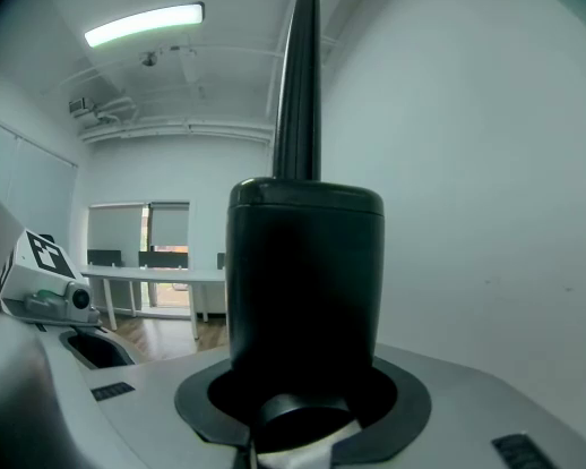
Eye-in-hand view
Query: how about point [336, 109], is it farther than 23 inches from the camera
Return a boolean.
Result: True
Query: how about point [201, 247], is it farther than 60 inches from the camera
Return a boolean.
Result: True
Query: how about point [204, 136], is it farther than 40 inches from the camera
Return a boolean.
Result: True
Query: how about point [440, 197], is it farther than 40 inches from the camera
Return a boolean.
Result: False
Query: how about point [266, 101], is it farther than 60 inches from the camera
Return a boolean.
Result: True
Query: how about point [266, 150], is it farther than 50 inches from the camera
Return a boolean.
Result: True
